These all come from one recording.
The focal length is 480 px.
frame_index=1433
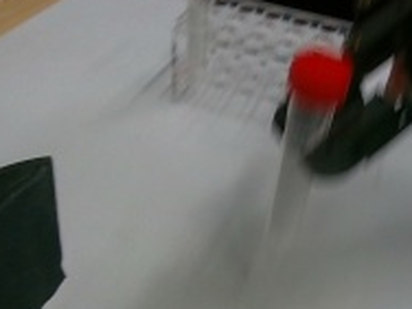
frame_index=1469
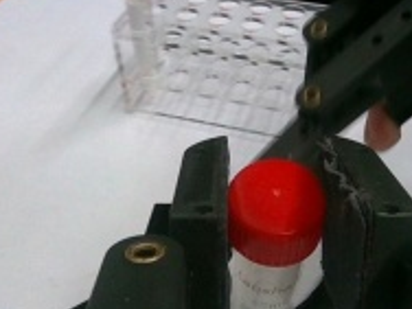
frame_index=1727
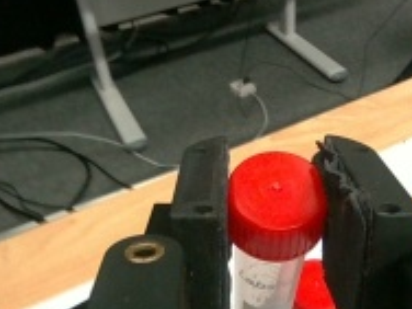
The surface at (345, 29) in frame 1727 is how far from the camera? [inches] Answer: ~76.4 inches.
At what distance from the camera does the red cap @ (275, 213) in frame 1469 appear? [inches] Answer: ~3.4 inches.
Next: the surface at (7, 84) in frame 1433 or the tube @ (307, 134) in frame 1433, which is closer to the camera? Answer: The tube @ (307, 134) in frame 1433.
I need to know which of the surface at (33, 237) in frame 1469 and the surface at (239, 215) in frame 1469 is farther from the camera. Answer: The surface at (33, 237) in frame 1469.
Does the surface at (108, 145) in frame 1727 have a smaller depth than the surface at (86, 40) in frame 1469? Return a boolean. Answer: False
